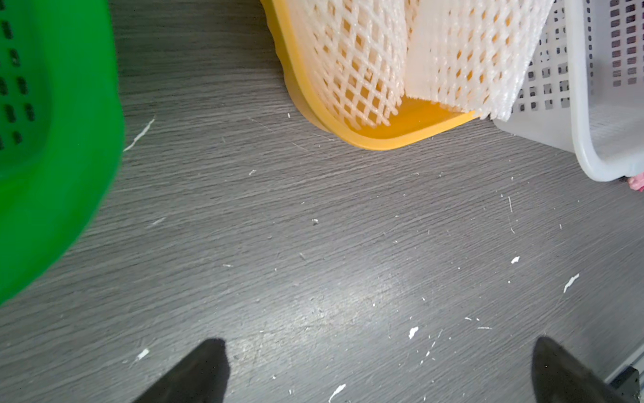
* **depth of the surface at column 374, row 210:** 24.4 cm.
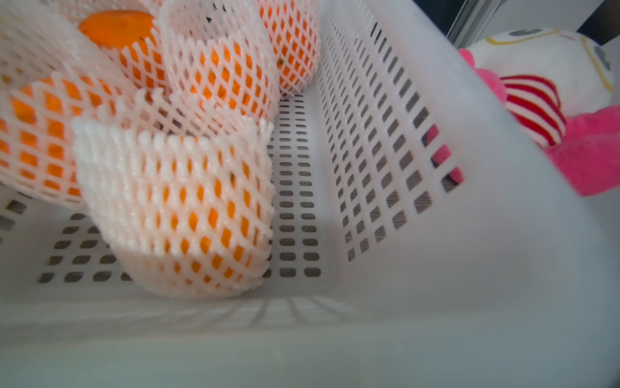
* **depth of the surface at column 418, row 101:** 10.3 cm.
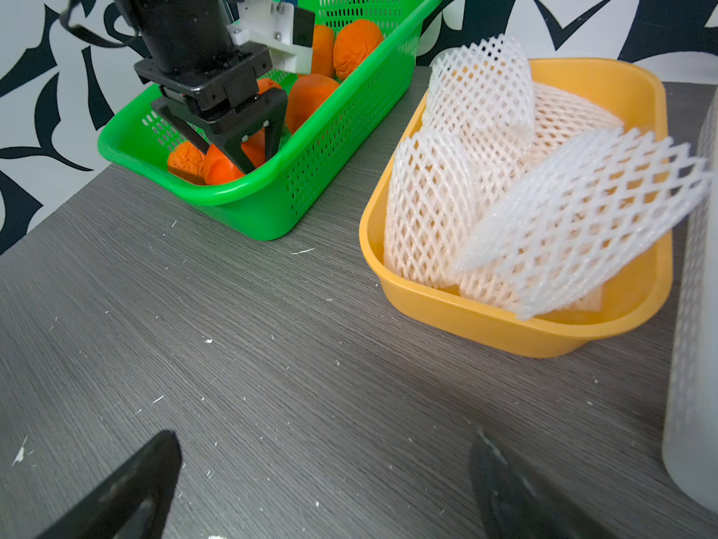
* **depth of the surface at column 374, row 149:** 36.4 cm.
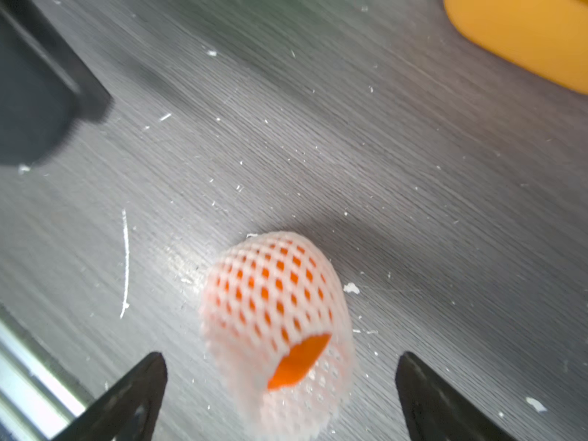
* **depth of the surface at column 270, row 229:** 18.2 cm.
